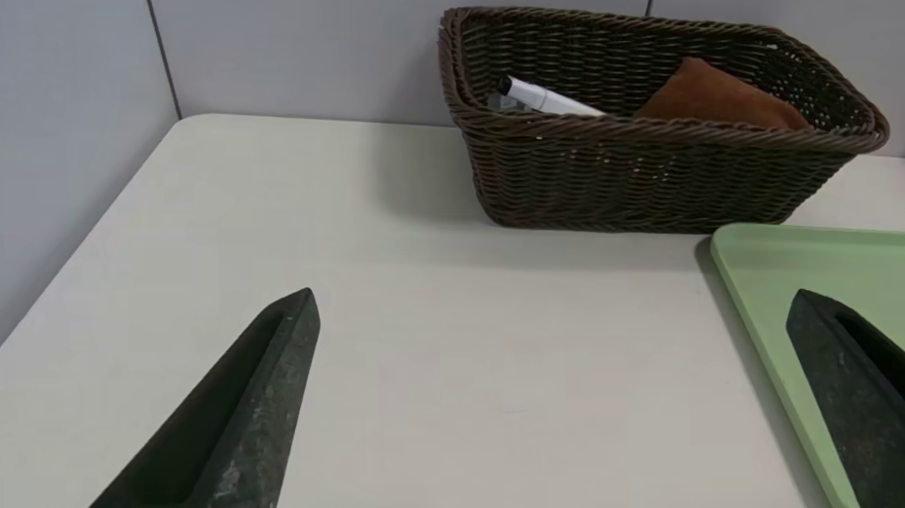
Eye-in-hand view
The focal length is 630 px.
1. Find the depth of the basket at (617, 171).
Around 41.5 centimetres.
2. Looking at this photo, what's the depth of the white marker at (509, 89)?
That's 48.3 centimetres.
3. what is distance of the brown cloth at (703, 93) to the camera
Maybe 47.7 centimetres.
